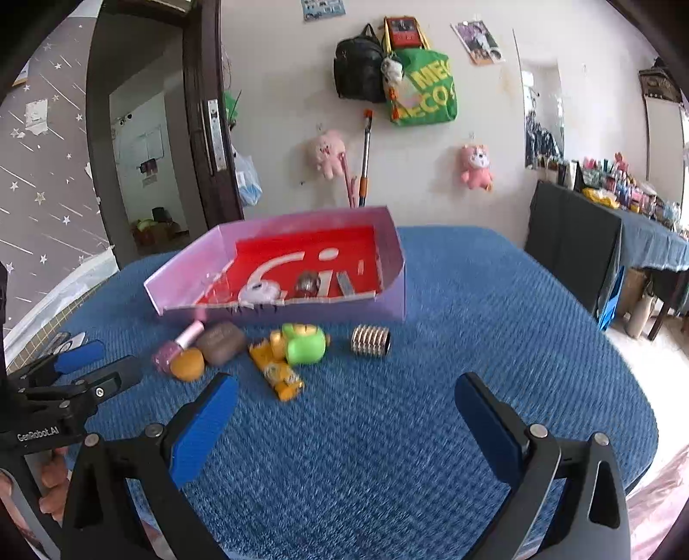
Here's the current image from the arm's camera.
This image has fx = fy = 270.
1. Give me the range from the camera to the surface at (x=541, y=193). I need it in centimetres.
102.2 centimetres
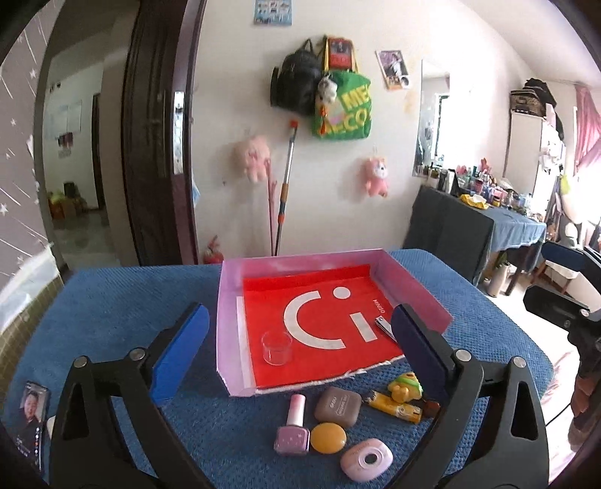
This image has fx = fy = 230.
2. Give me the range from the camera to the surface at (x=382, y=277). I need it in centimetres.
43.4 centimetres
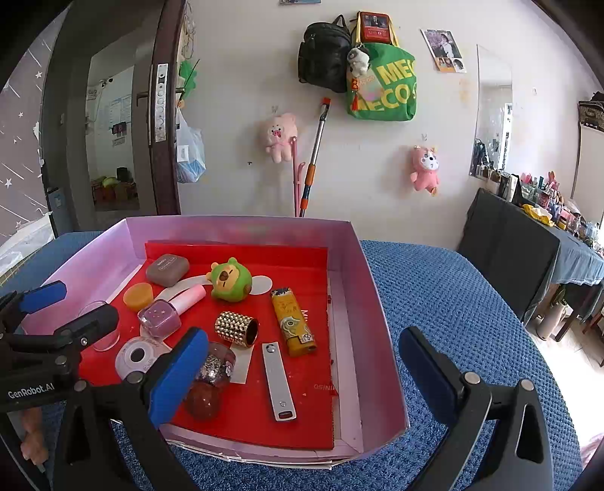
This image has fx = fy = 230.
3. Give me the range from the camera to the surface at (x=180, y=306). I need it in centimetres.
19.7 centimetres
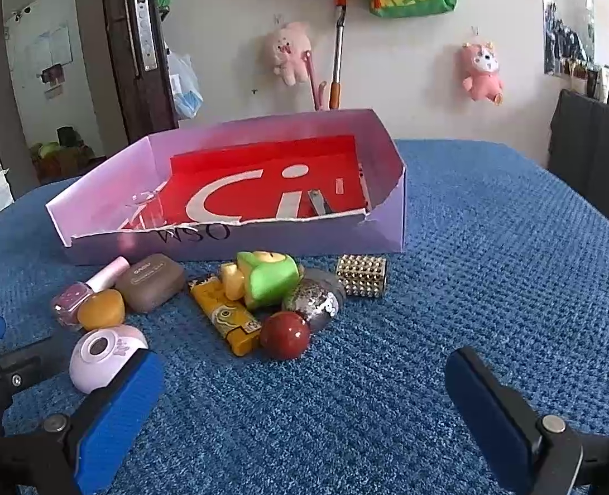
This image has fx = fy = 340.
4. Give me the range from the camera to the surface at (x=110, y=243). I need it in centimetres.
25.2 centimetres
